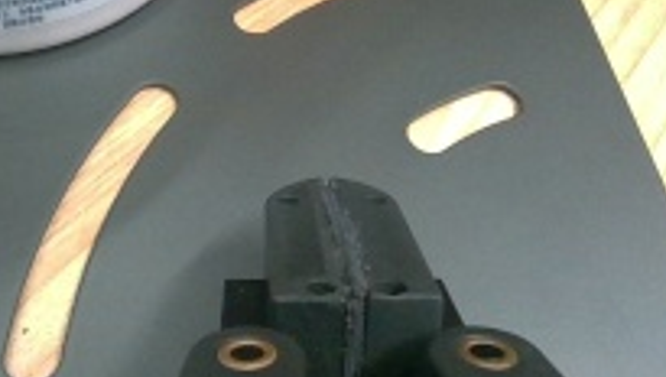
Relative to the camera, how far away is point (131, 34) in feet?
0.430

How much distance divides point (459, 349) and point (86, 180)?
0.228ft

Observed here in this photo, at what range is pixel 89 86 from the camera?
0.403 ft

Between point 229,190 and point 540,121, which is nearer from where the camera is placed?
point 229,190

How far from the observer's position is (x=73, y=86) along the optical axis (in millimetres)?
122

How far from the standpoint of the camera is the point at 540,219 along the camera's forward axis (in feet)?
0.420

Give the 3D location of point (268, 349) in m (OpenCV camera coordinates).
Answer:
(-0.007, 0.016, 0.070)

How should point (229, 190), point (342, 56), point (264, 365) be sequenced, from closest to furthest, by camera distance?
1. point (264, 365)
2. point (229, 190)
3. point (342, 56)

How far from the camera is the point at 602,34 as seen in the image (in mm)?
158

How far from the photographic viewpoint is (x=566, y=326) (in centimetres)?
11.8

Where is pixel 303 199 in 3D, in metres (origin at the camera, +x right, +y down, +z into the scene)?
(-0.004, 0.002, 0.094)

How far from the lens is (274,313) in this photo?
0.075 meters

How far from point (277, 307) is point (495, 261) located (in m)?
0.057

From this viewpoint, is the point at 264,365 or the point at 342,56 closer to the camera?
the point at 264,365

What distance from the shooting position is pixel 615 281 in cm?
12.4

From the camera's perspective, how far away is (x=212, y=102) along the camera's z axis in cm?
12.7

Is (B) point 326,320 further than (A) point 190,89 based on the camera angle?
No

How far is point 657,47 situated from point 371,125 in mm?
70

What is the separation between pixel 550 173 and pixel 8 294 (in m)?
0.096

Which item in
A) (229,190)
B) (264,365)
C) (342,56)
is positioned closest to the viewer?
(264,365)

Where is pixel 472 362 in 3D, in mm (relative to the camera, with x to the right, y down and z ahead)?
(14, 17, 70)

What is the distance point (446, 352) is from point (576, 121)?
83mm
